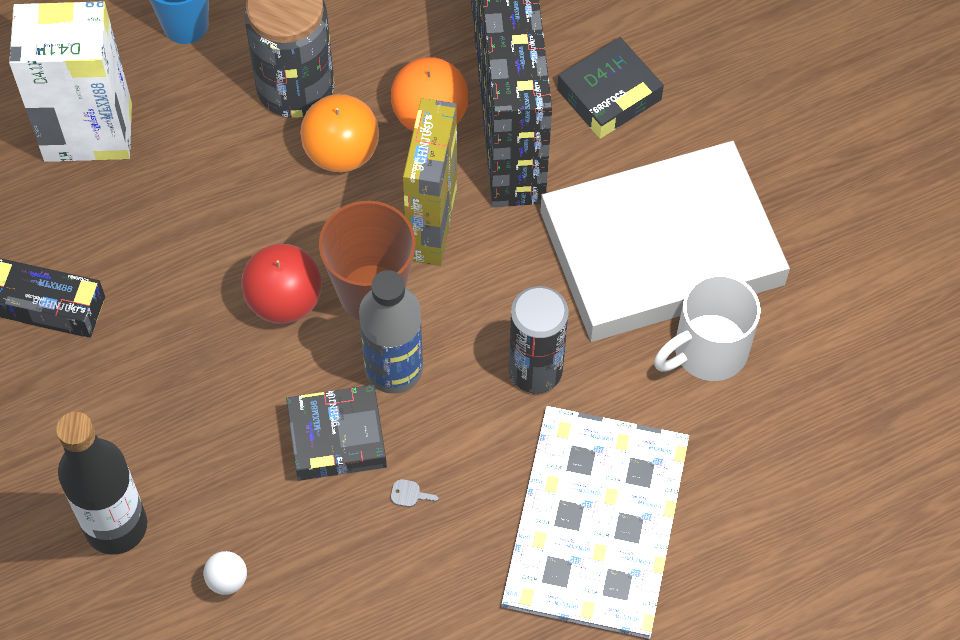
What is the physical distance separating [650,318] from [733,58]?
12.98 inches

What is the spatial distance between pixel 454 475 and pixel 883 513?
16.08 inches

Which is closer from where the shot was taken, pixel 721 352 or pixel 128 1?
pixel 721 352

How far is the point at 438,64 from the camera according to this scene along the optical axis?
2.113 meters

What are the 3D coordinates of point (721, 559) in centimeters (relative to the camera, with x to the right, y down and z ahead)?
(22.6, 22.4, 195.6)

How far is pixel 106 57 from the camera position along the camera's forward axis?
2.006m

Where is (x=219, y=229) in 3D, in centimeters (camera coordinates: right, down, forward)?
(-26.3, -9.1, 210.7)

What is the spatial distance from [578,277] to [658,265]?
8.0cm

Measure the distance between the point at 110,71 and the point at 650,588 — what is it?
71.9 cm

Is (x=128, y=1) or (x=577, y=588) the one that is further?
(x=128, y=1)

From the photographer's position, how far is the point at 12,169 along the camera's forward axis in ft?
7.009

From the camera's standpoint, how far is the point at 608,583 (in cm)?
193.3

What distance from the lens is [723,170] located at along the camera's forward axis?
209.8 cm

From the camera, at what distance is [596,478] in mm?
1979

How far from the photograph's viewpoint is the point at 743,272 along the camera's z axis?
2.047 m

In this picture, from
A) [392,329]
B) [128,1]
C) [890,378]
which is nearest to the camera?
[392,329]

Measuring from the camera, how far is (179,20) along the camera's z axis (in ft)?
7.070
